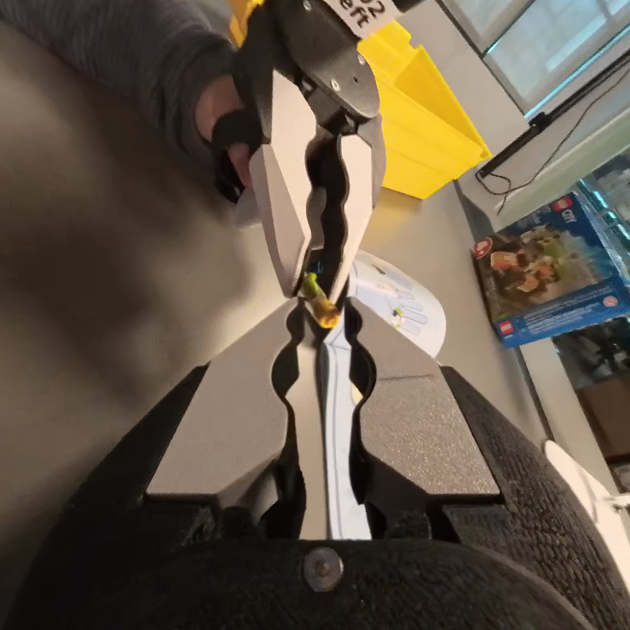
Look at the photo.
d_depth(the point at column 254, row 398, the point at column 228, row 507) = 2.2 centimetres
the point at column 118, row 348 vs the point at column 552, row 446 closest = the point at column 118, row 348
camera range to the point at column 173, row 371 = 17.5 centimetres
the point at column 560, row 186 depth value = 316.0 centimetres
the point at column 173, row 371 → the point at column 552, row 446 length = 42.9 centimetres
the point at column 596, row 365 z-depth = 346.4 centimetres
